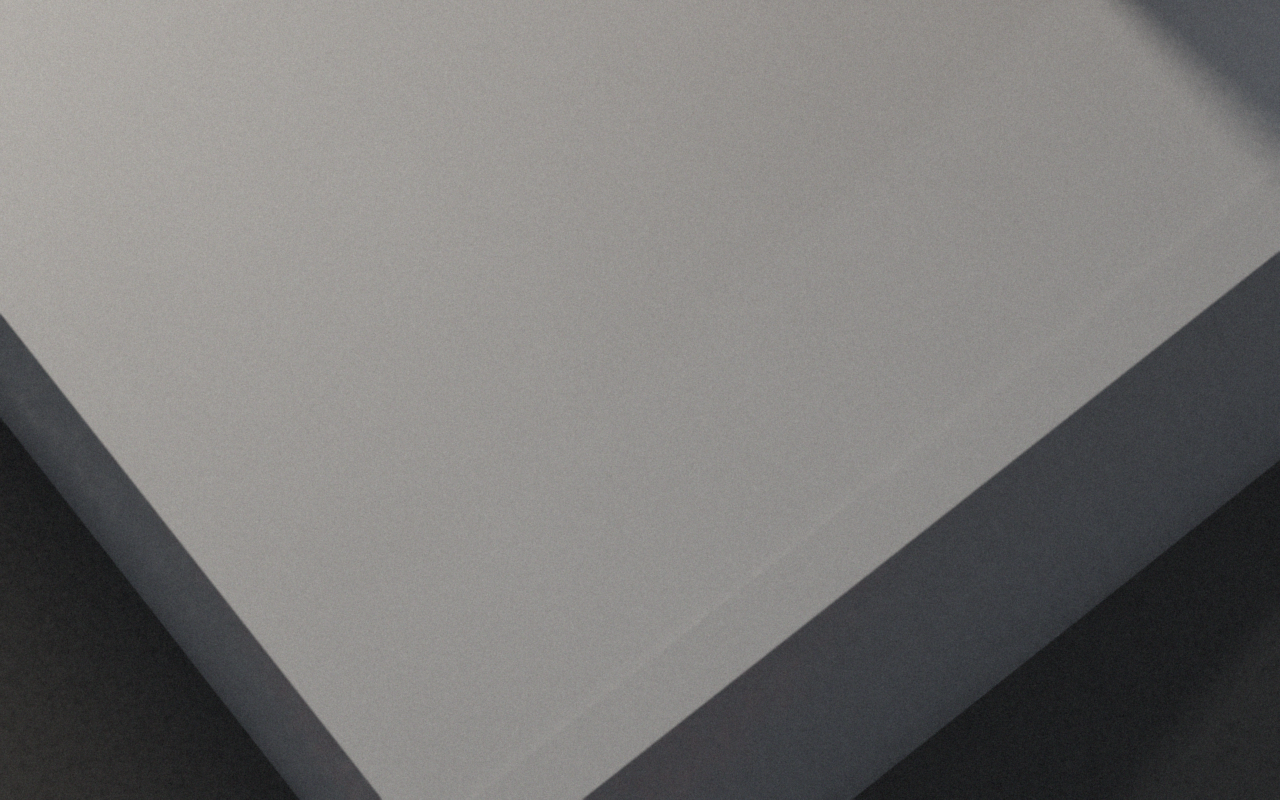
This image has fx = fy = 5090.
point (x=334, y=752) camera range (centimetres): 65.8
shallower of point (x=491, y=253) and point (x=38, y=475): point (x=491, y=253)
distance point (x=334, y=752) to point (x=1038, y=587) (centimetres): 19.4
depth excess of point (x=847, y=732) over point (x=206, y=576) (centimetres): 17.1
